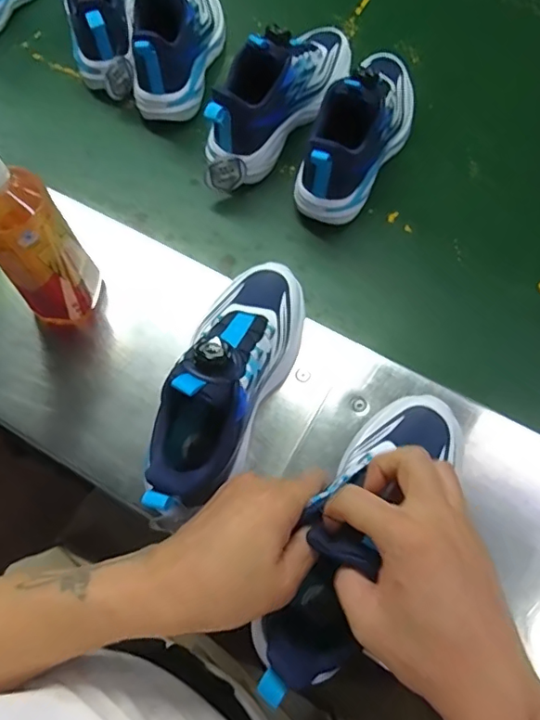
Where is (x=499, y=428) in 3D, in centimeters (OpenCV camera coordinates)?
(21.1, 6.3, 48.2)

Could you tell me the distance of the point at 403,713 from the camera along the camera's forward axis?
453 millimetres

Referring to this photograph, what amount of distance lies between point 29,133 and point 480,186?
0.56 m

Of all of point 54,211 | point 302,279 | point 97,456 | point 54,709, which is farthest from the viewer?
point 302,279

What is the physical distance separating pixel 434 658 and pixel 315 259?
1.387ft

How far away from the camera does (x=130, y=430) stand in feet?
1.57

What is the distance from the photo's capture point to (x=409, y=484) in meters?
0.32

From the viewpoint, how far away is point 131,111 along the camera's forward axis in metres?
0.67

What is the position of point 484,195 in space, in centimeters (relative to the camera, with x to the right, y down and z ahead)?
(25.0, -19.2, 61.2)

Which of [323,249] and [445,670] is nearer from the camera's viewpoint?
[445,670]

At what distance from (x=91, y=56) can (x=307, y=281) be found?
1.293ft

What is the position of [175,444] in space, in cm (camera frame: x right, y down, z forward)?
(-8.0, 7.2, 44.7)

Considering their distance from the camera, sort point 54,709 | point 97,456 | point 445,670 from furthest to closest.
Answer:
1. point 97,456
2. point 54,709
3. point 445,670

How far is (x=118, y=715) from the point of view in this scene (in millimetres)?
305

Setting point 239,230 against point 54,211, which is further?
point 239,230

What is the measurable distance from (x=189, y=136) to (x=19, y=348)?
32.6 cm

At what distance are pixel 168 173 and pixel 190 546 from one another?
0.47 meters

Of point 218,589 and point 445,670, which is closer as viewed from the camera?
point 445,670

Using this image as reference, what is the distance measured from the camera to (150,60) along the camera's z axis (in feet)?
1.91

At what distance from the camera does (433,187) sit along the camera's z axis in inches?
24.20

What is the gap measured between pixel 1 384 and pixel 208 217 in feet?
0.94

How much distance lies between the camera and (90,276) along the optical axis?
0.54m

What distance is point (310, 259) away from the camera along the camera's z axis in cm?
59.2
